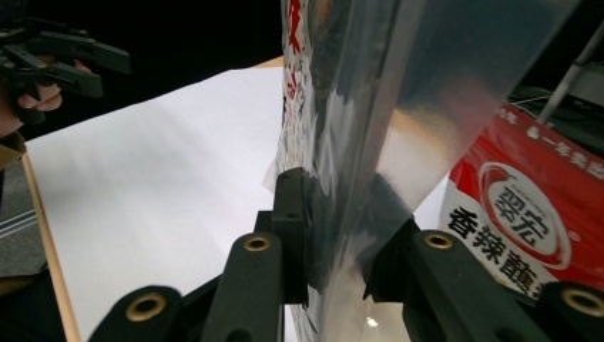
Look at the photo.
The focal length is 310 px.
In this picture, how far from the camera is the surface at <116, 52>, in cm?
34.3 cm
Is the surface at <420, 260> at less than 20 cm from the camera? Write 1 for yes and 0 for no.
1
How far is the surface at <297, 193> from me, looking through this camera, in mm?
90 mm
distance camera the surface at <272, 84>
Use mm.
642 mm
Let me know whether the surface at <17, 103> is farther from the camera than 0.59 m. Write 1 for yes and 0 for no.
0
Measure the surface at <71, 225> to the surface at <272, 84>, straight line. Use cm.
42.3 cm
